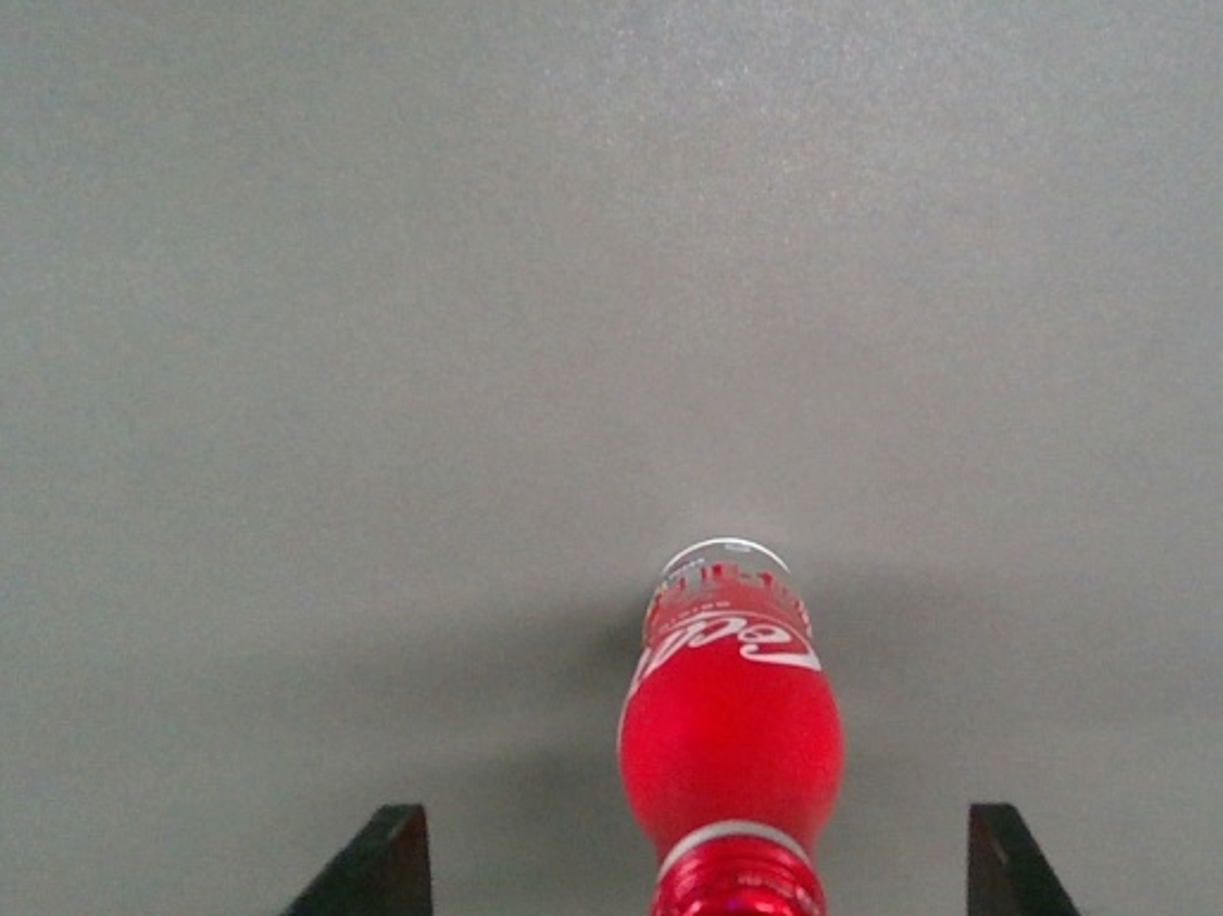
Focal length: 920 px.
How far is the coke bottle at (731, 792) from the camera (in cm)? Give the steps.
Actual size: about 4.0 cm
Edges: (626, 792), (836, 792)
Size in pixels = 836 - 626 = 210 px
Distance = focal length * actual size / size in pixels = 920 * 4.0 / 210 = 17.5 cm
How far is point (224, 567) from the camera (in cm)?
29.6
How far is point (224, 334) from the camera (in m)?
0.284
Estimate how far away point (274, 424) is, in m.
0.290
